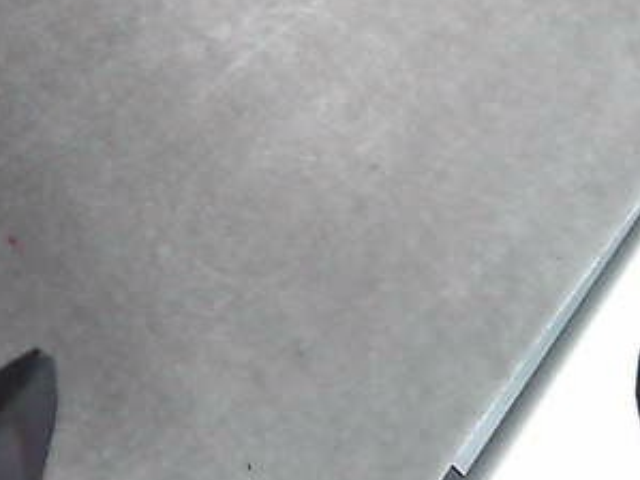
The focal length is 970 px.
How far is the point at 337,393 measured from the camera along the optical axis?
1.042 ft

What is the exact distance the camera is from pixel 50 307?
29.4 centimetres

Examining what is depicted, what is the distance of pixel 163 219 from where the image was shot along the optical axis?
31.4 cm

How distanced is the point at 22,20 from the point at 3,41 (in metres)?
0.010

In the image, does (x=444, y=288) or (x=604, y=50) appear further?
(x=604, y=50)

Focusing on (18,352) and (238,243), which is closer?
(18,352)

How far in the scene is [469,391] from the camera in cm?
33.4

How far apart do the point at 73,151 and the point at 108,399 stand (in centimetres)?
7.8

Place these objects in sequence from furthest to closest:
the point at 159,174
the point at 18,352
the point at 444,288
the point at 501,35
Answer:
the point at 501,35 > the point at 444,288 > the point at 159,174 > the point at 18,352

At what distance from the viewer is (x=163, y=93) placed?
1.072 feet

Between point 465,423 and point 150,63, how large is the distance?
0.527ft

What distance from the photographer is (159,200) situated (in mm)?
315

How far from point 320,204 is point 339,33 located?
70 mm

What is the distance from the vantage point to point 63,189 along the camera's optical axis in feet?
1.000

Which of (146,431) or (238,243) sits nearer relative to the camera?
(146,431)

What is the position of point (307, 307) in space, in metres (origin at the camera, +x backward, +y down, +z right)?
(-0.323, 0.022, -0.004)

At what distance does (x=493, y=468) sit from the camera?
32.9 cm

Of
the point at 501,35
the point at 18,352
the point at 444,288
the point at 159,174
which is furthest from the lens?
the point at 501,35

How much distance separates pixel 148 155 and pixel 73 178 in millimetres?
25

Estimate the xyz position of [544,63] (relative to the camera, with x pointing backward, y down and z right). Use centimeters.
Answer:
(-39.1, -7.2, 9.2)

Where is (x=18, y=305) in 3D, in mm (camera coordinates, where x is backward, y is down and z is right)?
(-291, 19, -88)

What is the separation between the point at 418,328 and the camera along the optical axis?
1.098 feet

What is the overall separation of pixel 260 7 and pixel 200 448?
0.511ft
